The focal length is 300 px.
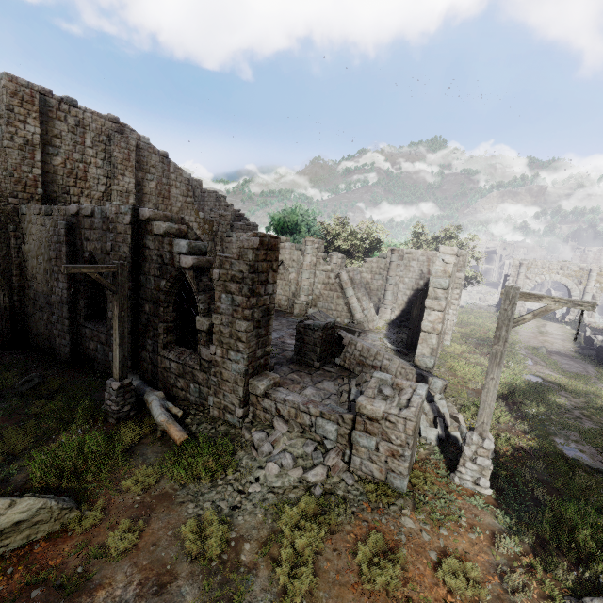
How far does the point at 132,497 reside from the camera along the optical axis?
6.32 m

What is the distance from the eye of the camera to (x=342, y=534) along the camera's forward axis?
5.69m

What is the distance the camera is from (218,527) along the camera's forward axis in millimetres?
5504

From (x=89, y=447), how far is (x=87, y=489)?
1209 mm

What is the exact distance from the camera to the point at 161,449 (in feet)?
25.8

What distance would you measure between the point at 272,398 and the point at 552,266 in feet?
117

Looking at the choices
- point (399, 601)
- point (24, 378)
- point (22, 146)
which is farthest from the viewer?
point (22, 146)

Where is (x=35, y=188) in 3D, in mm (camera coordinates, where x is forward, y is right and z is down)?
(15781, -13932, -5893)

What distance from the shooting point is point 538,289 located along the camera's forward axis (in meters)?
56.7

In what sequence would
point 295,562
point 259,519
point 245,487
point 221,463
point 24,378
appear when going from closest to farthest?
point 295,562 < point 259,519 < point 245,487 < point 221,463 < point 24,378

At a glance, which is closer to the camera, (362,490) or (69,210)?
(362,490)

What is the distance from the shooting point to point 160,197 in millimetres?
22250

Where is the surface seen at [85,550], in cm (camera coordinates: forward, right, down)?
(519, -372, 429)

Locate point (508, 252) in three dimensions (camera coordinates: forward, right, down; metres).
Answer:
(68.00, 46.64, -11.16)

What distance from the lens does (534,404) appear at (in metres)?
11.5

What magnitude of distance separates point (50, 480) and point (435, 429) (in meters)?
9.76

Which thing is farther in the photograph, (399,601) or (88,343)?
(88,343)

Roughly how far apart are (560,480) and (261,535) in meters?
7.45

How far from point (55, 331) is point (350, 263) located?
78.5ft

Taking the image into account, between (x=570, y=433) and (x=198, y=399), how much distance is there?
1226cm

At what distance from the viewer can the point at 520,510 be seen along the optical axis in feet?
21.7

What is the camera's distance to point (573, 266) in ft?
99.6
